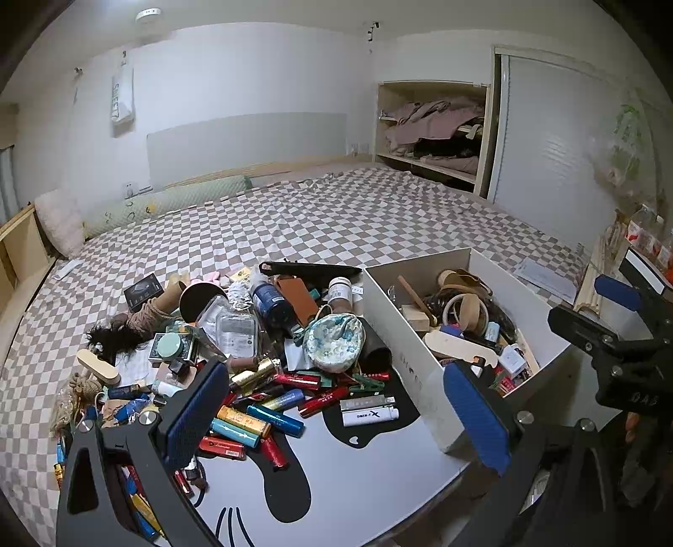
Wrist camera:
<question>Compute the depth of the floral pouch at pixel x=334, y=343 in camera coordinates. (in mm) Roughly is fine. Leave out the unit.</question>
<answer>394</answer>
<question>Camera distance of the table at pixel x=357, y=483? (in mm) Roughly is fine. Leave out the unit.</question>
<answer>250</answer>
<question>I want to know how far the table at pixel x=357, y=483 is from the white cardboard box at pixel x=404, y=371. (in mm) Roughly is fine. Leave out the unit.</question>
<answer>176</answer>
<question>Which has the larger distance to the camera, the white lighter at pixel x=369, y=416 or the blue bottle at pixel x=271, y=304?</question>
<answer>blue bottle</answer>
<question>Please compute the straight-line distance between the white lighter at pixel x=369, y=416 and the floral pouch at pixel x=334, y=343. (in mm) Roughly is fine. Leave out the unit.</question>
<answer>125</answer>
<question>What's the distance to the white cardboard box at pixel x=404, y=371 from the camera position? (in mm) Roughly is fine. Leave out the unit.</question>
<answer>359</answer>
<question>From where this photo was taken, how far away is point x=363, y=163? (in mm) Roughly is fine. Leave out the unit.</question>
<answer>1541</answer>
